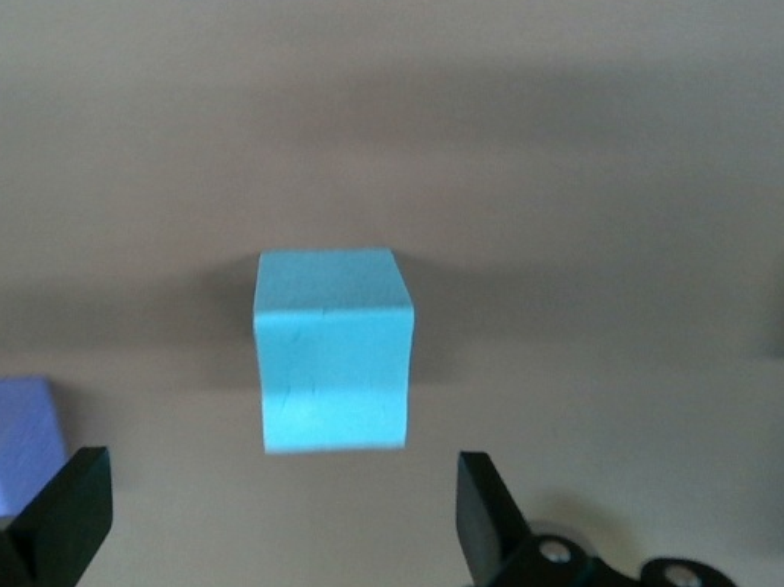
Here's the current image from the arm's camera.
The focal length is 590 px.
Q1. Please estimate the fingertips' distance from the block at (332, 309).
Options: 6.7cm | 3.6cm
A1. 6.7cm

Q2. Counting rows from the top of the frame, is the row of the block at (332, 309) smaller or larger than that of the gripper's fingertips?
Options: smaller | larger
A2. smaller

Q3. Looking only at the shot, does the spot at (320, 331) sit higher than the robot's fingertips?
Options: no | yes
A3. yes

